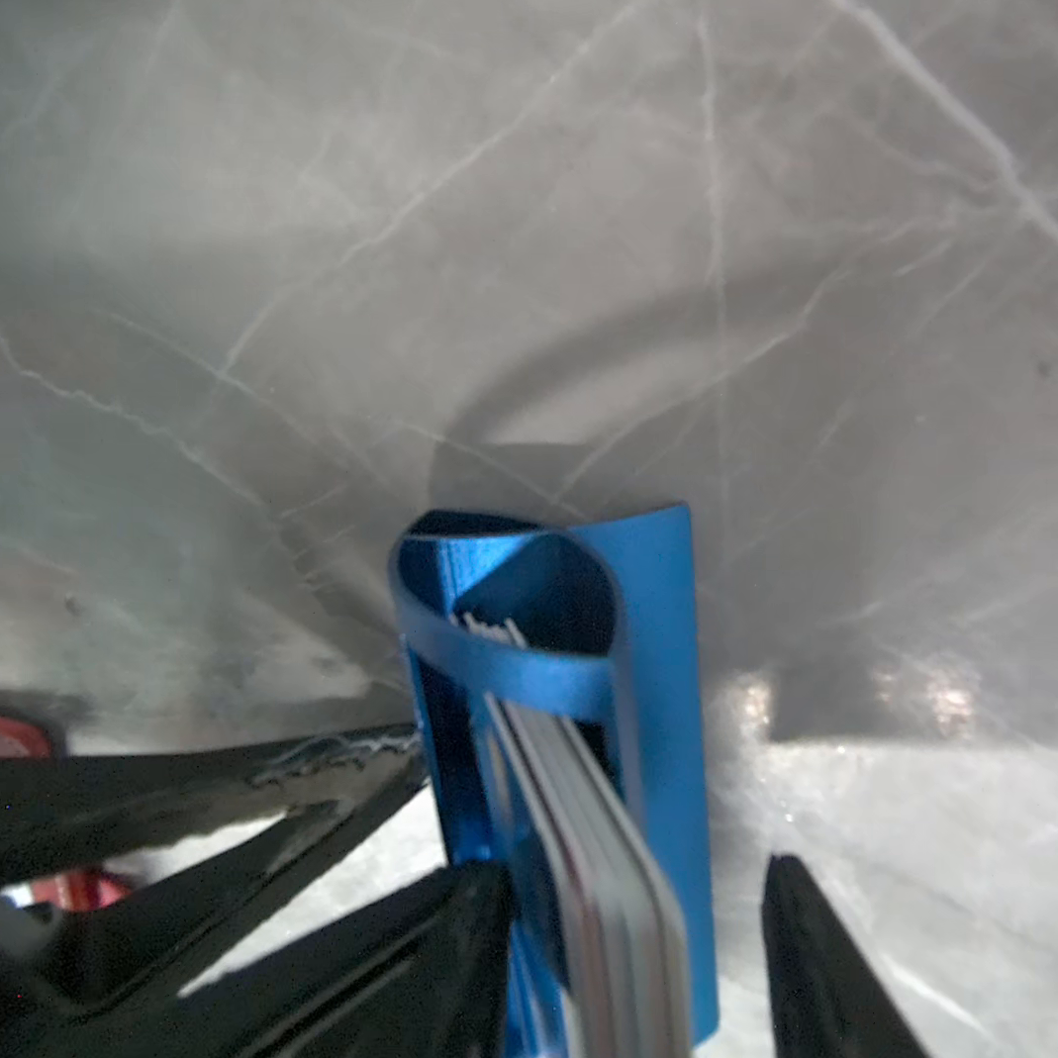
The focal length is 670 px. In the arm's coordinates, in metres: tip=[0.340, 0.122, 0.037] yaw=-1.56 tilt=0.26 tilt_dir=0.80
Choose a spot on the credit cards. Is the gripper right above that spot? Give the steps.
Credit cards: pixel (608, 924)
Spot straight below the gripper: (624, 896)
Error right in the image ≈ 0.002 m
Error up in the image ≈ 0.018 m, ignoring height (the point only appears below the landing spot because of the viewpoint)
Image right, in the arm's axes = (cos(yaw), sin(yaw)) = (cos(-1.56), sin(-1.56)) = (0.011, -1.000)
Image up, in the arm's axes = (-sin(yaw), cos(yaw)) = (1.000, 0.011)
Move = error right × image right + error up × image up = 0.002 × (0.011, -1.000) + 0.018 × (1.000, 0.011) = (0.018, -0.002) m
New position = tip + move = (0.340, 0.122) + (0.018, -0.002) = (0.358, 0.120) m
Distance to move = √(0.018² + (-0.002)²) = 0.018 m
Lined up (within 0.02 m)? 0.018 < 0.02, so yes
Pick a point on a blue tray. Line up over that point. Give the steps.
Blue tray: pixel (659, 635)
Spot straight below the gripper: (624, 896)
Error right in the image ≈ 0.001 m
Error up in the image ≈ 0.028 m
Image right, in the arm's axes = (cos(yaw), sin(yaw)) = (cos(-1.56), sin(-1.56)) = (0.011, -1.000)
Image up, in the arm's axes = (-sin(yaw), cos(yaw)) = (1.000, 0.011)
Move = error right × image right + error up × image up = 0.001 × (0.011, -1.000) + 0.028 × (1.000, 0.011) = (0.028, -0.001) m
New position = tip + move = (0.340, 0.122) + (0.028, -0.001) = (0.368, 0.121) m
Distance to move = √(0.028² + (-0.001)²) = 0.028 m
Lined up already (within 0.02 m)? 0.028 ≥ 0.02, so no
